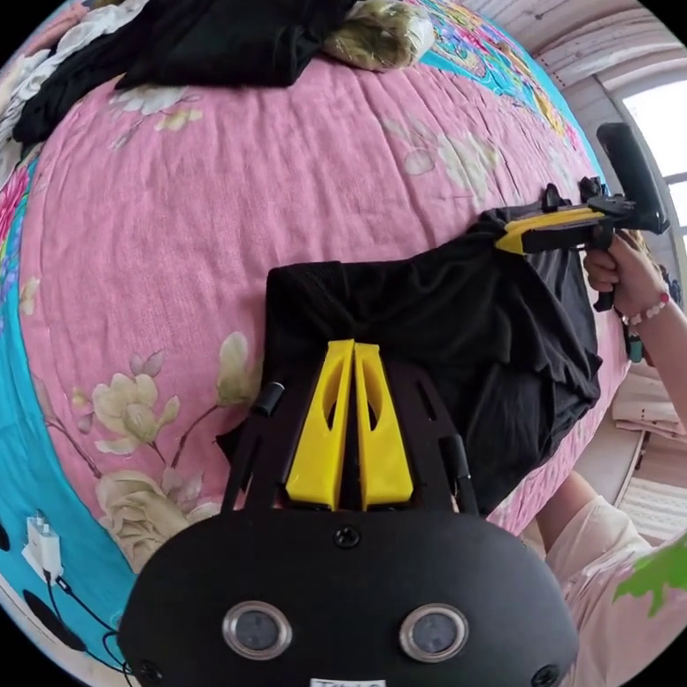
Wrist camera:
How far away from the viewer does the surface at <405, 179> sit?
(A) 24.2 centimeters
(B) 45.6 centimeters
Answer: (A) 24.2 centimeters
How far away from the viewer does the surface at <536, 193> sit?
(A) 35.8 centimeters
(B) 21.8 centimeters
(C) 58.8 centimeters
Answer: (A) 35.8 centimeters
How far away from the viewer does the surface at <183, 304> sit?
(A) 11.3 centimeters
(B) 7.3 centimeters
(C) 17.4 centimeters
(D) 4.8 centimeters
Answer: (C) 17.4 centimeters
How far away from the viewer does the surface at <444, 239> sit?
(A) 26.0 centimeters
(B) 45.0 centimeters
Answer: (A) 26.0 centimeters
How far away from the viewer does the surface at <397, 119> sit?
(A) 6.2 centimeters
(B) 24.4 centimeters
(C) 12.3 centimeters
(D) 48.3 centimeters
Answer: (B) 24.4 centimeters
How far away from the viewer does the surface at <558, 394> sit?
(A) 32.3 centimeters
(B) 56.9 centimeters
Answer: (A) 32.3 centimeters
